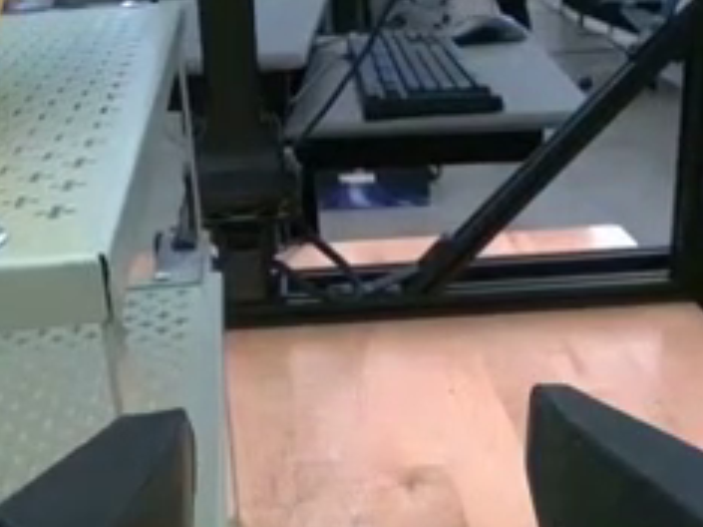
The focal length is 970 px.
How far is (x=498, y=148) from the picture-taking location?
1.096 metres

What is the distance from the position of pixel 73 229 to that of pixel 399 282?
64.6 centimetres

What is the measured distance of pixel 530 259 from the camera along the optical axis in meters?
0.854

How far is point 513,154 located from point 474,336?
15.60 inches

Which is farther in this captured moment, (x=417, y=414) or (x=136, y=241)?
(x=417, y=414)

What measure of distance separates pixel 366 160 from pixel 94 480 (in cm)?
101.8

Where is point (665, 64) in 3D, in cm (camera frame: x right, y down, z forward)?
(22.9, -14.6, 73.3)

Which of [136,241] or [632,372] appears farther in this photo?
[632,372]

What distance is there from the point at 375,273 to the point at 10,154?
2.056ft

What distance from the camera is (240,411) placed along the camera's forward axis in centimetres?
66.4

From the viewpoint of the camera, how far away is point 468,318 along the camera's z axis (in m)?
0.782

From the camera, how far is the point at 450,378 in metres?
0.696

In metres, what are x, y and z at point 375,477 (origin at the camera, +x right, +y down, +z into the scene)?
(0.013, 0.129, 0.590)

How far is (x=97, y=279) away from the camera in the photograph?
146 mm

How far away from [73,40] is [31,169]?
15.9 cm

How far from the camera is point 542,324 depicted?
0.773 meters

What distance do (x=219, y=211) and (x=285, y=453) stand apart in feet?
0.697

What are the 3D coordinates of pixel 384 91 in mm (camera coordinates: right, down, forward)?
(35, -198, 1122)

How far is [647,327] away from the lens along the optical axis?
2.500ft

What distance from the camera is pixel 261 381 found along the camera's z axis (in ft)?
2.292
